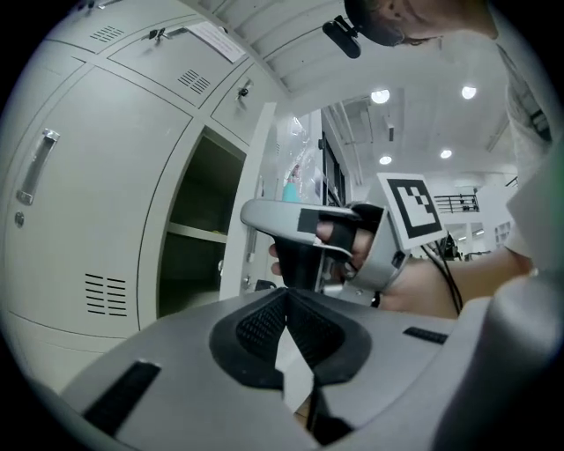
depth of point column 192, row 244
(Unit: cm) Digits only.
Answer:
52.5
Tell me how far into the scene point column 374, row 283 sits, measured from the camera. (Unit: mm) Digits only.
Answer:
80
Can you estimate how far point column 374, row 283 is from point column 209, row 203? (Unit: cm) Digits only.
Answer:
65.5
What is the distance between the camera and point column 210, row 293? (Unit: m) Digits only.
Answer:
0.439
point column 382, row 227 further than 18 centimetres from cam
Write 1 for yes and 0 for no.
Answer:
0
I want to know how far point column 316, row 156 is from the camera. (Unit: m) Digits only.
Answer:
1.962
